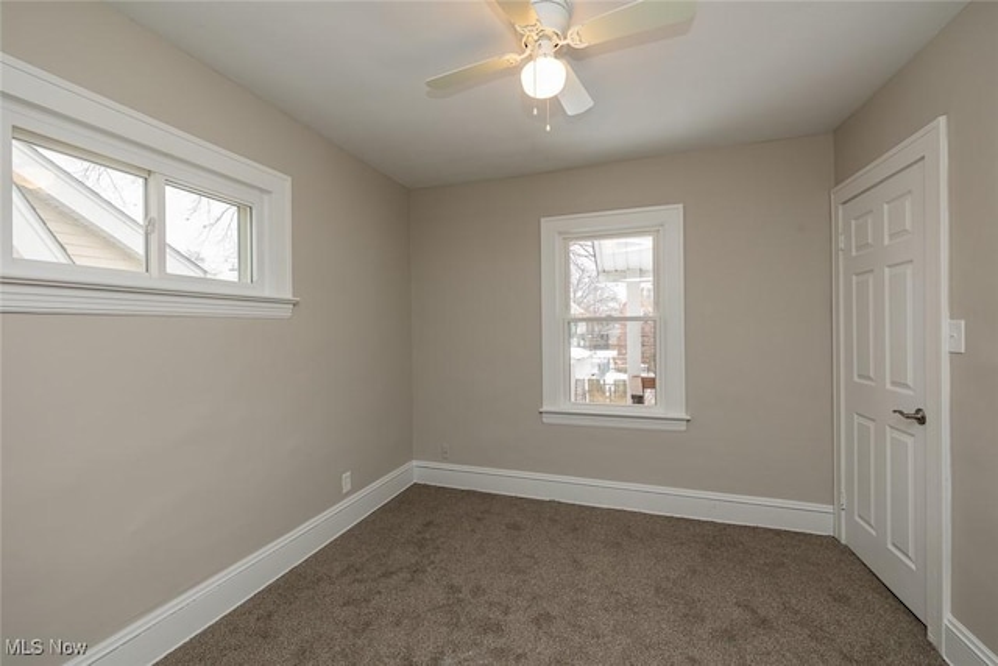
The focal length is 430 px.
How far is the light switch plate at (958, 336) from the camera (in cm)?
168.9
